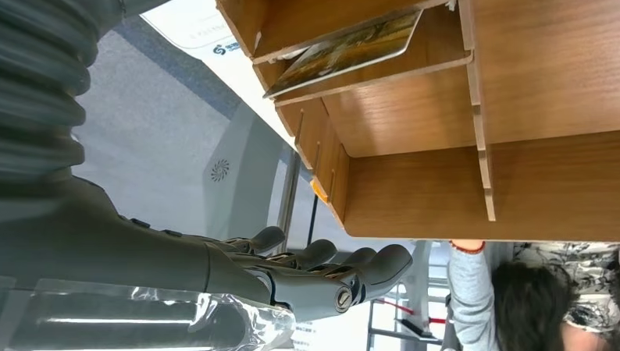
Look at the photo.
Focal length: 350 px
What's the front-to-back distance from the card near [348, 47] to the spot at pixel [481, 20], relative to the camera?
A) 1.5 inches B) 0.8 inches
A
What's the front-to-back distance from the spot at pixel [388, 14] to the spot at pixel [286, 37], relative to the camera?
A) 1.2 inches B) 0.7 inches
A
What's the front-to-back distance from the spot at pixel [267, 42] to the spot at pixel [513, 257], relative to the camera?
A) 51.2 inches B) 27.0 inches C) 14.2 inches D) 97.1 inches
B
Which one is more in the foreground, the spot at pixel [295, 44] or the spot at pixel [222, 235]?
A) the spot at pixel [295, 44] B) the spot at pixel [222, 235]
A
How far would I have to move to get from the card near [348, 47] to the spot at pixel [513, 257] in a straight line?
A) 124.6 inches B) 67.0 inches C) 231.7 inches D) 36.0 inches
D
